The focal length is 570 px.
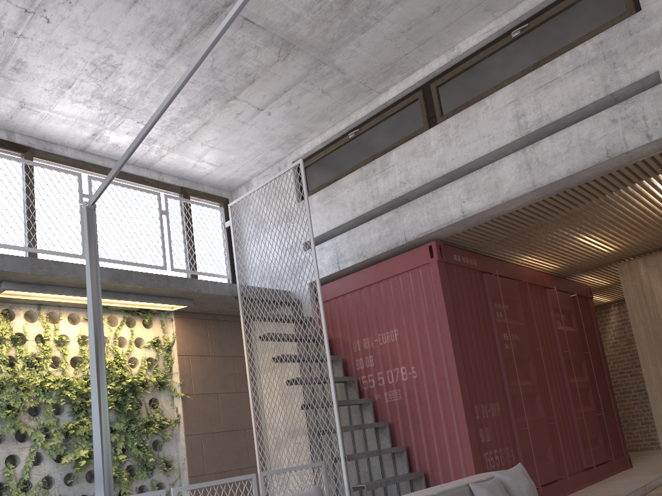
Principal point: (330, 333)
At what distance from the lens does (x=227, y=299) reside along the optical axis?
705cm

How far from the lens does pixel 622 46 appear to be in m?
4.89

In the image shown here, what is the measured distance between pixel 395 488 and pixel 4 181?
5.53 m

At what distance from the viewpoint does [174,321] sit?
7.22m

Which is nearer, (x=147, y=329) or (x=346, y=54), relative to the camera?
(x=346, y=54)

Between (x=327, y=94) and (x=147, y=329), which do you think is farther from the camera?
(x=147, y=329)

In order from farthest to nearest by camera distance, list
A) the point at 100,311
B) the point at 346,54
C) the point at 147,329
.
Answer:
the point at 147,329, the point at 346,54, the point at 100,311

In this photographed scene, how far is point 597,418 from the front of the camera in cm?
857

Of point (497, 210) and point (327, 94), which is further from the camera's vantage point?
point (327, 94)

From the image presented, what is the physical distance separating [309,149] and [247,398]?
11.3 feet

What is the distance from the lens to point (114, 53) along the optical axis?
5.48m

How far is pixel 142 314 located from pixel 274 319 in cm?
161

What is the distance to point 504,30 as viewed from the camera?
226 inches

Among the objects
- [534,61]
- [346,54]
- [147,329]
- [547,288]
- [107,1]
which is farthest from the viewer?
[547,288]

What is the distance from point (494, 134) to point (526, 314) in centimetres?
283

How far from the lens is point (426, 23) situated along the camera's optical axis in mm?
5659

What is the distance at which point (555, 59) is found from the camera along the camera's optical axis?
530 cm

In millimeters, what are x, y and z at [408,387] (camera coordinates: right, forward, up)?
(883, 6423, -611)

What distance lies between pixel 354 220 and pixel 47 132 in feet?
12.2

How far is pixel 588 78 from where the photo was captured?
5.08 meters

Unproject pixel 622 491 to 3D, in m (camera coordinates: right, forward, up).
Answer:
(3.59, 6.98, -1.95)

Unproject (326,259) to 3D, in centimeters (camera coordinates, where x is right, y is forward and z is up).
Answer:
(-5, 724, 95)

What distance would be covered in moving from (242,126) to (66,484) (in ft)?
15.2
